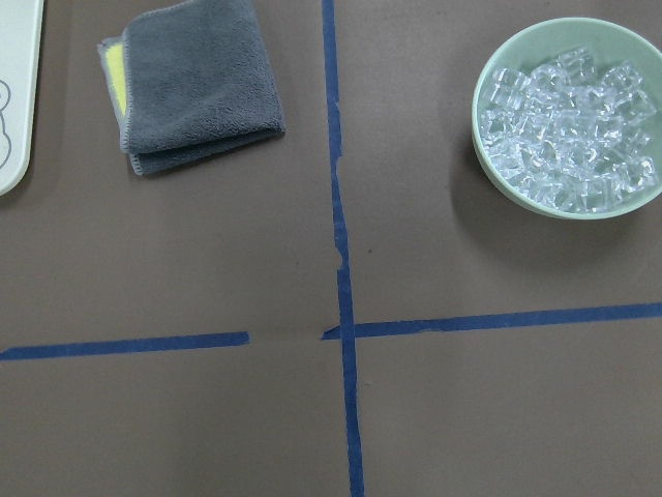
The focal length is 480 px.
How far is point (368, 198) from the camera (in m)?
0.361
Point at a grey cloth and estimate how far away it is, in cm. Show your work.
Position in the image: (201, 88)
Opposite edges: (127, 99), (266, 59)
Size in pixels = sqrt((266 - 127)**2 + (99 - 59)**2) = 145 px
Actual size ~ 11.2 cm
Depth = focal length * actual size / size in pixels = 480 * 11.2 / 145 = 37.1 cm
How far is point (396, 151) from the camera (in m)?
0.366
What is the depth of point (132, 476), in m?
0.341
